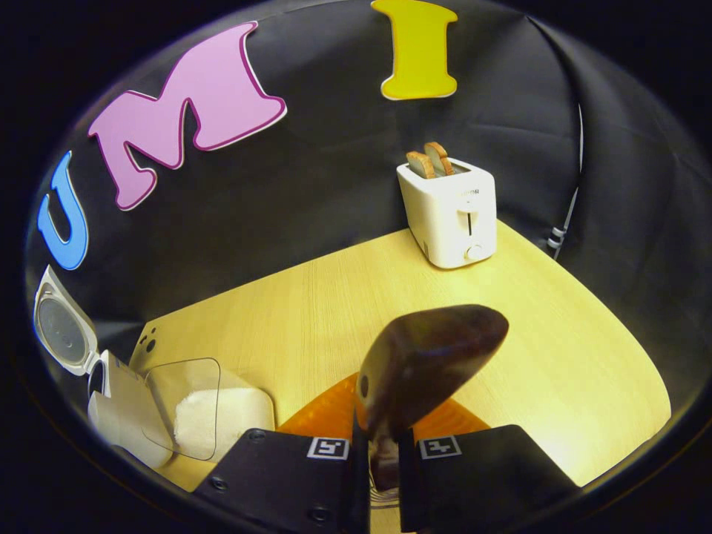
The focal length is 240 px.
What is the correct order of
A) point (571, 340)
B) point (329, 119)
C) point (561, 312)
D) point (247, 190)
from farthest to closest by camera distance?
point (247, 190) > point (329, 119) > point (561, 312) > point (571, 340)

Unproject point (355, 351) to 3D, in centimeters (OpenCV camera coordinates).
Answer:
(-0.2, 13.4, 31.3)

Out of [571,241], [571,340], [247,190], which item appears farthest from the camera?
[571,241]

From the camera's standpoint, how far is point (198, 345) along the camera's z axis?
420mm

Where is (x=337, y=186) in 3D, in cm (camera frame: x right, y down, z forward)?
(-3.6, -17.3, 43.0)

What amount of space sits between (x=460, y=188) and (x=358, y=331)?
28.1cm

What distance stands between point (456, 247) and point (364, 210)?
0.712 feet

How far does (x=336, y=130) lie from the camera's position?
0.34 m

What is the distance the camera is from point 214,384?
28.2 cm

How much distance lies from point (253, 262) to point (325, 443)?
504 mm

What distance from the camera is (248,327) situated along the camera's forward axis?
0.42 metres

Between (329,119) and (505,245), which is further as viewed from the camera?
(505,245)

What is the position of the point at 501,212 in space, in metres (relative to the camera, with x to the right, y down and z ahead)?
(0.360, -0.159, 0.502)

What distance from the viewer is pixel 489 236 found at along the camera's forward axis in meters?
0.35

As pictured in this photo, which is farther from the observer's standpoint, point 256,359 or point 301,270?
point 301,270

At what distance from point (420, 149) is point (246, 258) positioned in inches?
17.60

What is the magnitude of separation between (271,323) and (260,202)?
254 mm

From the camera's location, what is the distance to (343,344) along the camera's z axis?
1.082 feet

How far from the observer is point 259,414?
232 mm

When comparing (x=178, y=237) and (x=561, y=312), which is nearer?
(x=561, y=312)

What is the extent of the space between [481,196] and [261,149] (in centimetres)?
35.6

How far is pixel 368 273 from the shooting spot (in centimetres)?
44.8

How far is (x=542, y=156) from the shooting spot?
14.78 inches
